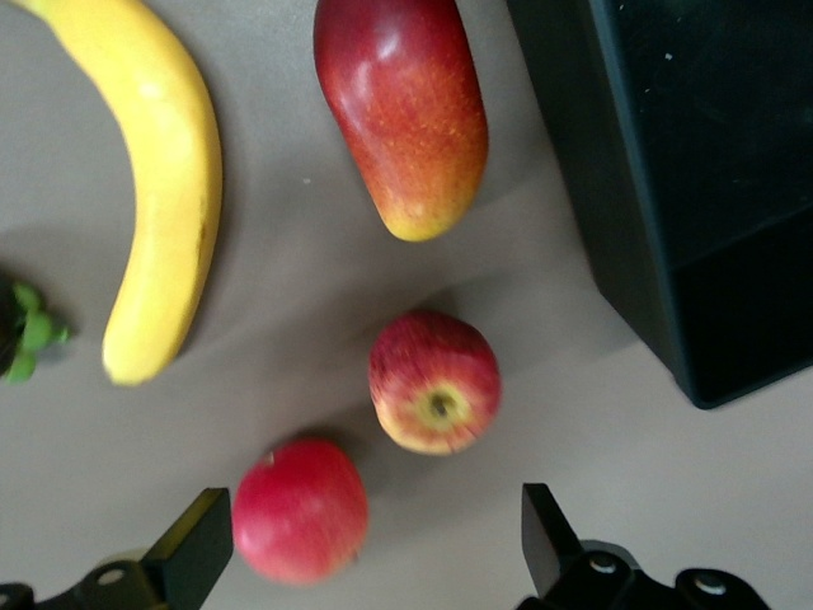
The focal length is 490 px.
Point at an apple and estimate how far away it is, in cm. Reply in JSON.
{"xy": [435, 383], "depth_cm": 23.9}
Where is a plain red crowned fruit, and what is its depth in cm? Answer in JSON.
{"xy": [301, 510], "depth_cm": 26.5}
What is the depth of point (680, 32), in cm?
24.1
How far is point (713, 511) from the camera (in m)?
0.396
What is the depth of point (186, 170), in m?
0.209
